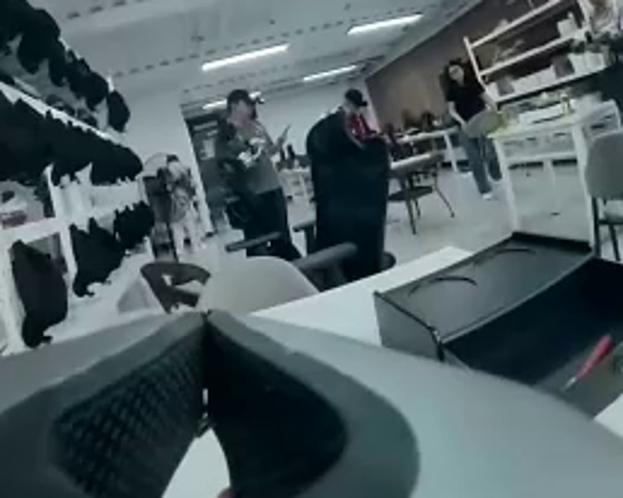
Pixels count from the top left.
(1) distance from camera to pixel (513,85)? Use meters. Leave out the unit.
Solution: 4.10
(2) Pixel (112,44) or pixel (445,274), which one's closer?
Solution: pixel (445,274)
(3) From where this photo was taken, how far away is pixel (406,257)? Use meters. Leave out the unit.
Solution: 2.98
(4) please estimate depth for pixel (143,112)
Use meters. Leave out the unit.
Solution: 4.17
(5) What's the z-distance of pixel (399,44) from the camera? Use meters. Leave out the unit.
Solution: 4.67
